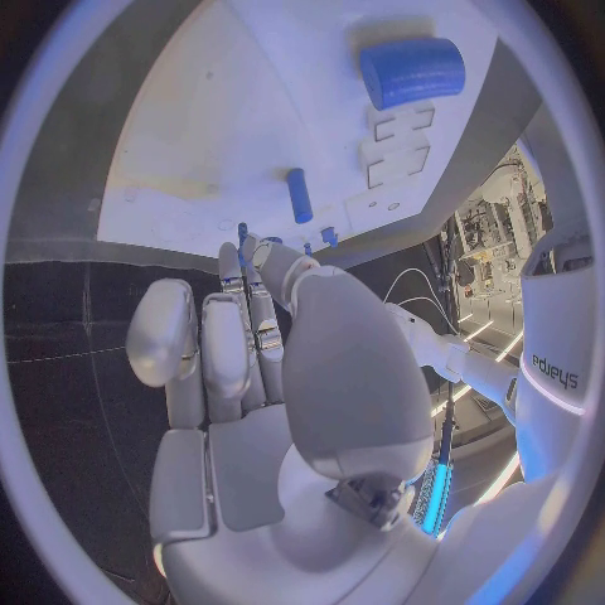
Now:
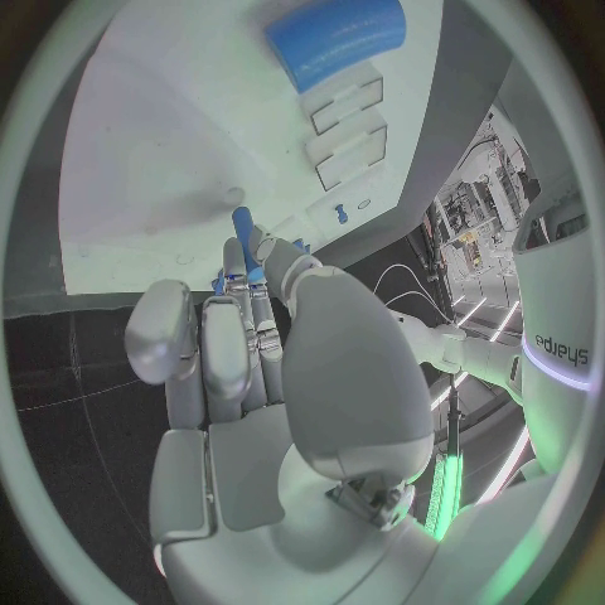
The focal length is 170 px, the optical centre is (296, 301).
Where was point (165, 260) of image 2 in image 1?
[211, 221]
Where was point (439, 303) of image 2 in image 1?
[447, 313]
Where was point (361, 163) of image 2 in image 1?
[402, 171]
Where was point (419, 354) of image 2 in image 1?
[423, 358]
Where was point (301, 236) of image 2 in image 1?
[334, 224]
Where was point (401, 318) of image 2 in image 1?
[412, 319]
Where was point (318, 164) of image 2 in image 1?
[370, 165]
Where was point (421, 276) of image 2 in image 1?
[434, 285]
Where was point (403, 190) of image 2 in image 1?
[429, 200]
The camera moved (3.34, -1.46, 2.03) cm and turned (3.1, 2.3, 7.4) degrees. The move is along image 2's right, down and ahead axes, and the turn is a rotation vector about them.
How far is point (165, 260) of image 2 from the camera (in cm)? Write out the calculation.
Same point in image 1: (211, 221)
Lens distortion: too large to triangulate
Depth by eye ≈ 16.2 cm
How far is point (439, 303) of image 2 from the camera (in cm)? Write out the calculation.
Same point in image 1: (447, 313)
Lens distortion: too large to triangulate
Depth by eye ≈ 59.2 cm
